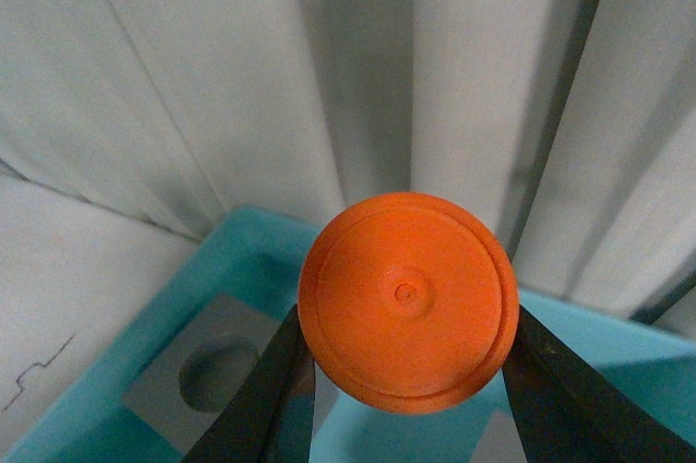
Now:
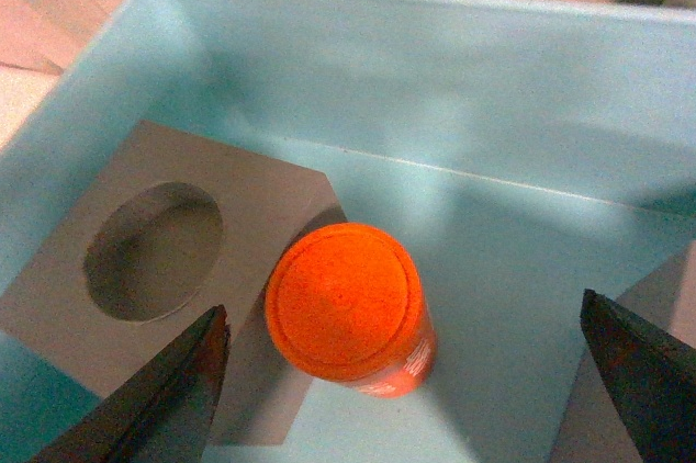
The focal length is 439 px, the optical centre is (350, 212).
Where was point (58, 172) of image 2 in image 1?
[167, 316]
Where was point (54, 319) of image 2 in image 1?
[156, 406]
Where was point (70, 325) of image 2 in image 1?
[165, 410]
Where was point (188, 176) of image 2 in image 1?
[242, 330]
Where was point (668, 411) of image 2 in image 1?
on the gripper
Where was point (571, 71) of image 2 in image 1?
hidden
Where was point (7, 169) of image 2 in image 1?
[145, 313]
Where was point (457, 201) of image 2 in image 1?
hidden
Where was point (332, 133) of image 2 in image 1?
hidden
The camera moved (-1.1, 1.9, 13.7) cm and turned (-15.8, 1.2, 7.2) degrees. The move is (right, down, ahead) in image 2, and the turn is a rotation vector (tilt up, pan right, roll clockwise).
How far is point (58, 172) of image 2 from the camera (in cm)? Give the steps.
Same point in image 1: (167, 316)
Lens distortion: small
With the camera's turn undone = (167, 316) rotated by (15.8, -1.2, -7.2) degrees = (169, 216)
Shift in x = 169 - 58 = 111 px
Pixels from centre = 169 - 350 = -181 px
Depth = (focal length * move right - pixels from centre * move ahead) / shift = (439 * (-1.1) - (-181) * 13.7) / 111 = (-482.9 - (-2479.7)) / 111 = 1996.8 / 111 = 18.0 cm
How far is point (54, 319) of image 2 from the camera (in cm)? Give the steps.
Same point in image 1: (156, 406)
Lens distortion: small
With the camera's turn undone = (156, 406) rotated by (15.8, -1.2, -7.2) degrees = (178, 296)
Shift in x = 178 - 54 = 124 px
Pixels from centre = 178 - 350 = -172 px
Depth = (focal length * move right - pixels from centre * move ahead) / shift = (439 * (-1.1) - (-172) * 13.7) / 124 = (-482.9 - (-2356.4)) / 124 = 1873.5 / 124 = 15.1 cm
